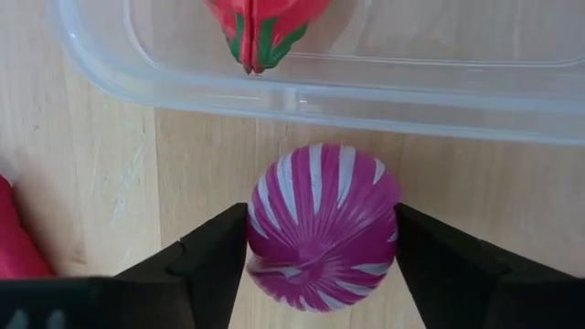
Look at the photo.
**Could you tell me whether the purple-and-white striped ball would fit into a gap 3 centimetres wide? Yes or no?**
no

